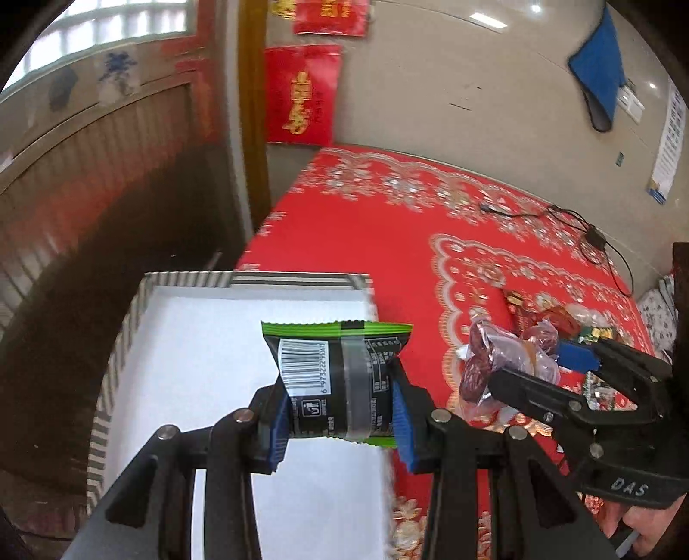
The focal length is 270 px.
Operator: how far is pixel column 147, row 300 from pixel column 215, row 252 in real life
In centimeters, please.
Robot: 40.2 cm
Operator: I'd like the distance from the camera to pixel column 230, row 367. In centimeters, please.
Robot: 20.4 cm
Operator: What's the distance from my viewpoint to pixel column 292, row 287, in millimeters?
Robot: 240 mm
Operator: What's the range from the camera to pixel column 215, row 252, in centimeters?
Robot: 58.3 cm
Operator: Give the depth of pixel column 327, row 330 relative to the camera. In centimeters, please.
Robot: 10.9 cm
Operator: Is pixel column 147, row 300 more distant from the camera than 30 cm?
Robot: no
